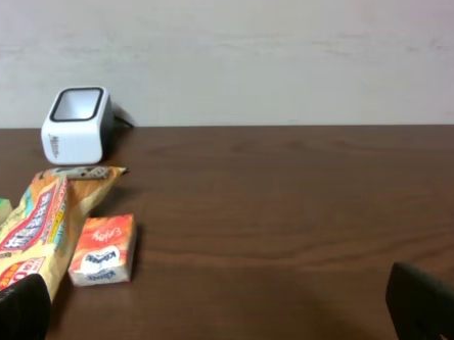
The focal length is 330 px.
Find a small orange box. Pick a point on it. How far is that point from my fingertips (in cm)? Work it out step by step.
Where the fingertips would meet: at (210, 301), depth: about 9.5 cm
Small orange box: at (101, 263), depth: about 28.9 cm
Forward = object depth - fingertip depth = 28.9 - 9.5 = 19.4 cm
Right of the fingertips: about -9.5 cm
Down from the fingertips: about 3.9 cm
Straight-line distance = sqrt(forward^2 + right^2 + down^2) = sqrt(19.4^2 + (-9.5)^2 + 3.9^2) = 22.0 cm
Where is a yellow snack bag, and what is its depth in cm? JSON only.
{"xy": [31, 246], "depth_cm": 29.8}
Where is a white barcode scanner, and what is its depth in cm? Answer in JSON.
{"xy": [76, 129], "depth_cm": 47.4}
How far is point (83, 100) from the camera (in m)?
0.521
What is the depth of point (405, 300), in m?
0.085
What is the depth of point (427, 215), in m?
0.367
